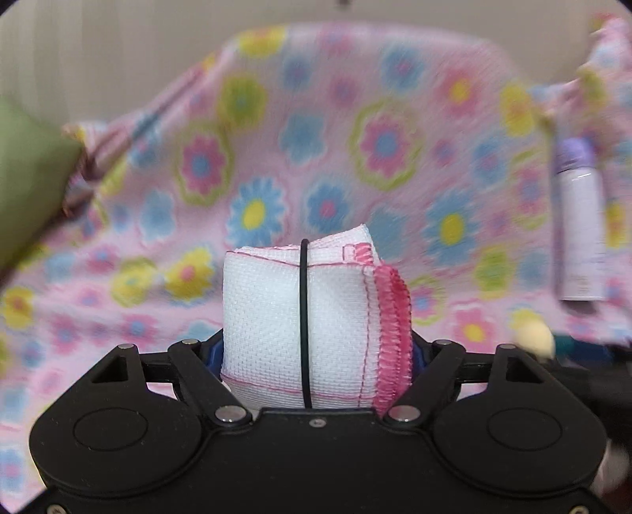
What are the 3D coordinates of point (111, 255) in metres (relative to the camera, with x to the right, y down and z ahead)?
(-0.231, -0.003, 0.269)

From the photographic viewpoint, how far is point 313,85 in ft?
0.788

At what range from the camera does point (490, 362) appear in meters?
0.083

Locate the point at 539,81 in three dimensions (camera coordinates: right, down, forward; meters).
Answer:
(0.285, -0.227, 0.246)

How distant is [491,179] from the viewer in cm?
25.0

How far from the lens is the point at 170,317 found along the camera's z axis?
250 mm

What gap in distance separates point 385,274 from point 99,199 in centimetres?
35.7

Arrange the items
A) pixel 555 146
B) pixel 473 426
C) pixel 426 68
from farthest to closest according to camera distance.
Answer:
pixel 555 146, pixel 426 68, pixel 473 426

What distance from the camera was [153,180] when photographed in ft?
0.893

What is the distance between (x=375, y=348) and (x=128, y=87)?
1.347 ft

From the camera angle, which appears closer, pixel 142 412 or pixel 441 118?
pixel 142 412

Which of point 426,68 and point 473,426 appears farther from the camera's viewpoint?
point 426,68

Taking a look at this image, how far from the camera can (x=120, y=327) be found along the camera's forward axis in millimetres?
229

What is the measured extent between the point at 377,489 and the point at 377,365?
0.175 feet

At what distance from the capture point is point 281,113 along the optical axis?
25.0 cm

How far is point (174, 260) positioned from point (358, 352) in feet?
0.792

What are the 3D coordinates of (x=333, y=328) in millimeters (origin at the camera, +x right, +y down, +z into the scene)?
(5, 23, 94)

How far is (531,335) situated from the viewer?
225mm

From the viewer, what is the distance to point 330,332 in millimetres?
94

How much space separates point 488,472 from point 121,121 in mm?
448

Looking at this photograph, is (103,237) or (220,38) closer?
(220,38)

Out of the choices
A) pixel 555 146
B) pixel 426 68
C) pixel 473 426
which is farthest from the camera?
pixel 555 146

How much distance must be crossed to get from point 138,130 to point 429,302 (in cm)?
37.0
